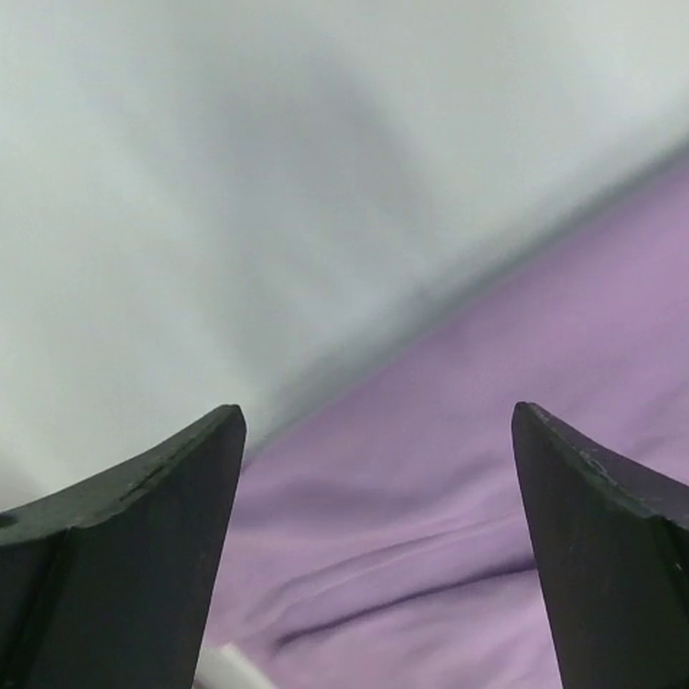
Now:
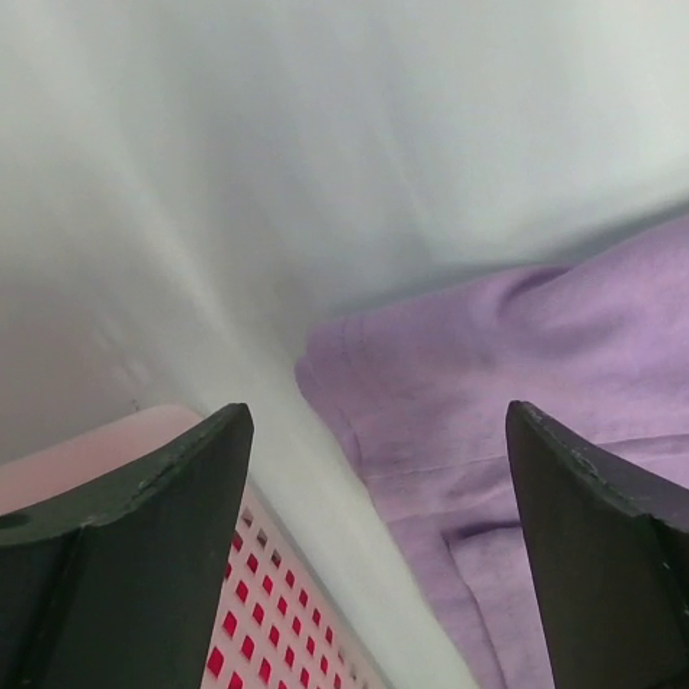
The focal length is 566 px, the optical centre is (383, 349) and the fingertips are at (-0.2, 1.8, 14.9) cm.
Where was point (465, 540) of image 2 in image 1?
[282, 648]
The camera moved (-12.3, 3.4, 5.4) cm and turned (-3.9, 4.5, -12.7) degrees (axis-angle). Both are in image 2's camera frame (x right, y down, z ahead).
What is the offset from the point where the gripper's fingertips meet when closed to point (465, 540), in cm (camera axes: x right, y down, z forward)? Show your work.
Same point in image 1: (282, 648)
Lens distortion: small
With the camera's turn undone = (282, 648) rotated by (3.9, -4.5, 12.7) degrees = (181, 573)
Shift in x = 181 - 465 = -284 px
Pixels from centre = 181 - 383 = -202 px
Depth = (focal length * move right - pixels from centre * move ahead) / shift = (566 * (-12.3) - (-202) * 5.4) / (-284) = (-6961.8 - (-1090.8)) / (-284) = -5871 / (-284) = 20.7 cm
Right of the camera = (x - centre x) * depth / focal length = (465 - 383) * 20.7 / 566 = 3.0 cm
Down from the camera = (y - centre y) * depth / focal length = (540 - 349) * 20.7 / 566 = 7.0 cm
From the fingertips = (right, down, depth) - fingertips = (3.0, 7.0, 20.7) - (-0.2, 1.8, 14.9) = (3.2, 5.2, 5.8) cm
Is that point where the fingertips would close? no
